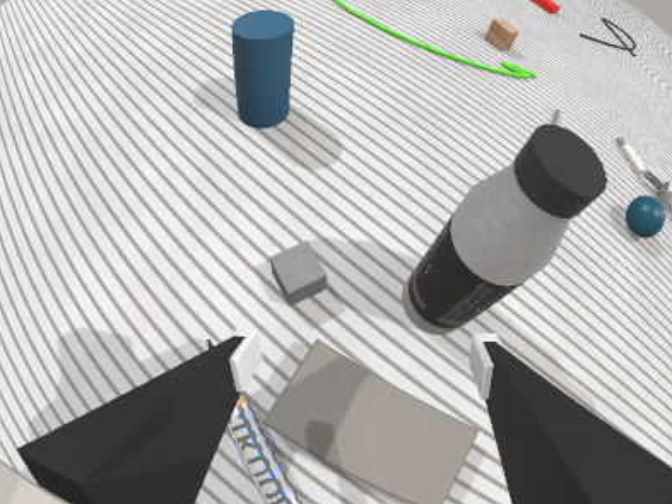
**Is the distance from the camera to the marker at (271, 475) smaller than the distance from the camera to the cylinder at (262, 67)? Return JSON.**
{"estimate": true}

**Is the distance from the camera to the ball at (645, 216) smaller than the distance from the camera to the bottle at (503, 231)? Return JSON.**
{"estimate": false}

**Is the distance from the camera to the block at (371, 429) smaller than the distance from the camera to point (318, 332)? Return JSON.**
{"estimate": true}

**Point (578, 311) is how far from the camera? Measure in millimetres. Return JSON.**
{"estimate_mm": 220}

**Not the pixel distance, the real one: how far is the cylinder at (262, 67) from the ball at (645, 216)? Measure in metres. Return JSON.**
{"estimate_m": 0.324}

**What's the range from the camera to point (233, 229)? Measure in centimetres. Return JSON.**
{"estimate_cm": 22.4}

